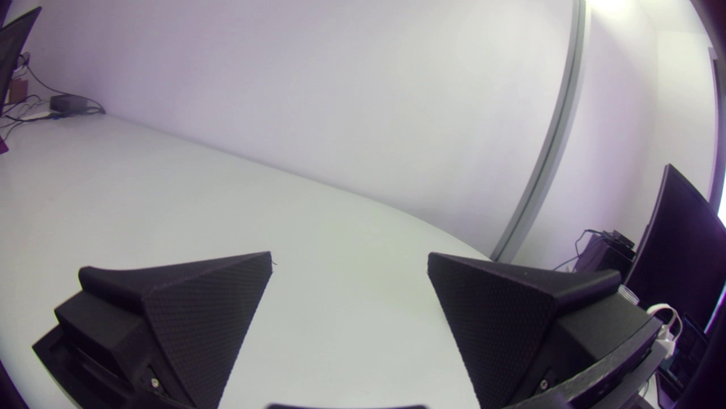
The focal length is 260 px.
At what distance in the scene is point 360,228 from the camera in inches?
22.90

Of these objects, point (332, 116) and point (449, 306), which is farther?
point (332, 116)

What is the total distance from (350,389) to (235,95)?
79.3 cm

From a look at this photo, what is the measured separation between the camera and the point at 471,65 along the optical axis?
0.70m

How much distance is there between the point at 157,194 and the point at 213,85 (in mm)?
466

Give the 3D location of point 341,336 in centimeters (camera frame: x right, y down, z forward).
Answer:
(-1.4, 17.1, 27.4)

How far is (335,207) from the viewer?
2.105 ft

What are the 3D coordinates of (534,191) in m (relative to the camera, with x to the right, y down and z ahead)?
(0.498, -0.002, 0.589)

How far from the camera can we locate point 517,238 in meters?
0.61

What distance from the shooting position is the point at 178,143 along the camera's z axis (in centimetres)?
67.1

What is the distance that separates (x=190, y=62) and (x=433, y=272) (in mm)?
921

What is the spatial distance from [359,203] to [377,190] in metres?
0.12

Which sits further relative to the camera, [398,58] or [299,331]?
[398,58]

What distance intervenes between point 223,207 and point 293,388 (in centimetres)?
35.9

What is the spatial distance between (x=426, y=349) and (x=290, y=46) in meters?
0.80

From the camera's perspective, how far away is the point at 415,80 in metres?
0.72

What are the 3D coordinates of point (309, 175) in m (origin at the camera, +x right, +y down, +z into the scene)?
(-0.133, -0.050, 0.799)

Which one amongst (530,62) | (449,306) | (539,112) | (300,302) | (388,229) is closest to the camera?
(449,306)

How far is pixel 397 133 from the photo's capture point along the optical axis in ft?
2.52

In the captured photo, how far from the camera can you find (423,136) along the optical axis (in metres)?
0.77

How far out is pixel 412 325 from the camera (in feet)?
1.07

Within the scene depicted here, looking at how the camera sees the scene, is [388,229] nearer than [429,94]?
Yes

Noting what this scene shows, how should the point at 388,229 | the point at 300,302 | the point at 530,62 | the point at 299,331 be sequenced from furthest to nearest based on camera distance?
the point at 530,62
the point at 388,229
the point at 300,302
the point at 299,331
